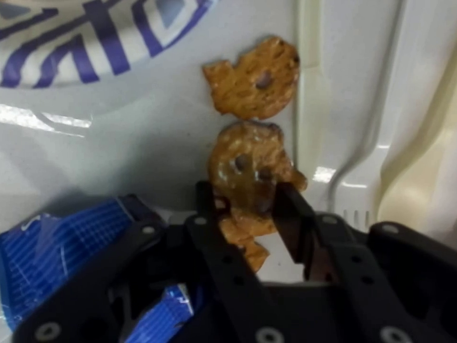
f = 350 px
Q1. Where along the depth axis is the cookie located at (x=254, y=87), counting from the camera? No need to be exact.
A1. Around 16 cm.

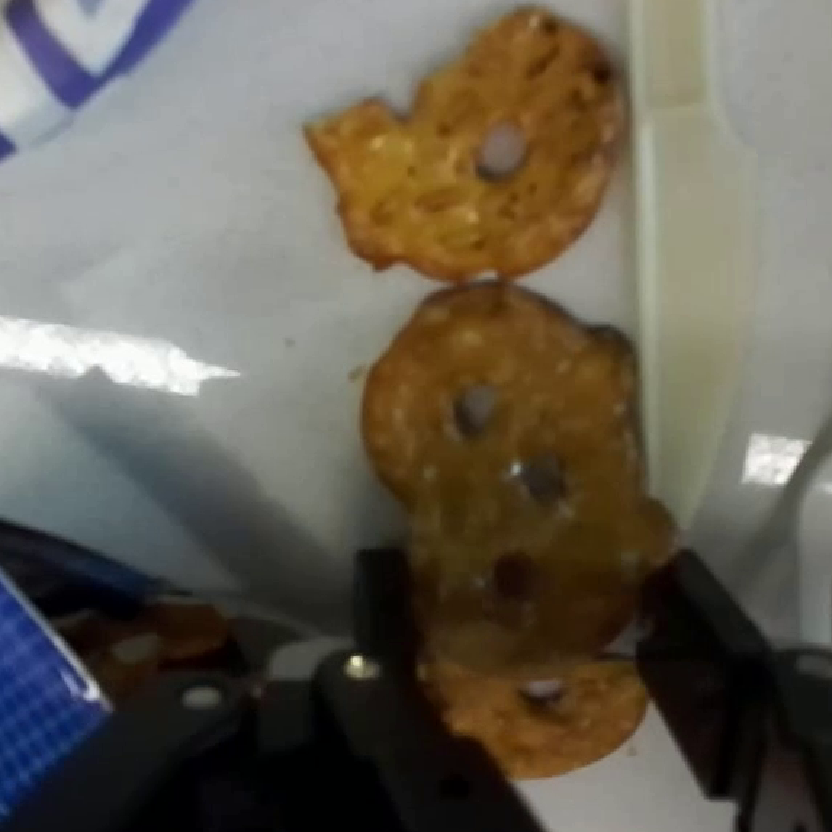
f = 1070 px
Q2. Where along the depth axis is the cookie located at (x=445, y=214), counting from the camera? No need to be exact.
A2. Around 15 cm.

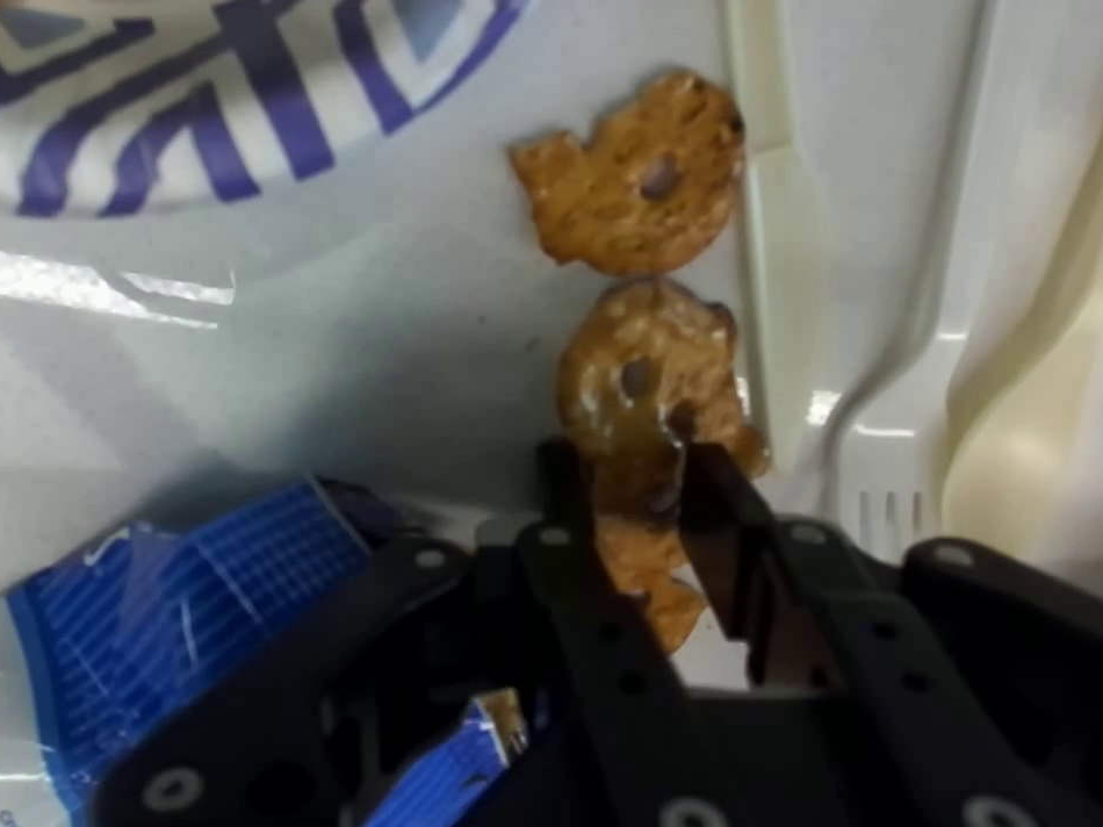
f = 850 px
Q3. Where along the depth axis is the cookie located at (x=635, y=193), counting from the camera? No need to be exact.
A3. Around 16 cm.

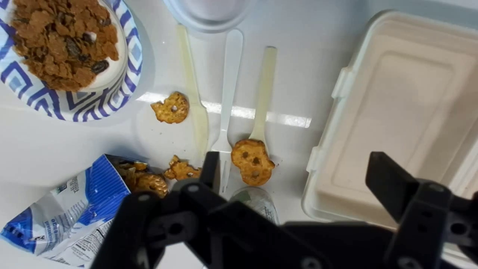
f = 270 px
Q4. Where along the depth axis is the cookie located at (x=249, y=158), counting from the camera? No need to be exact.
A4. Around 32 cm.

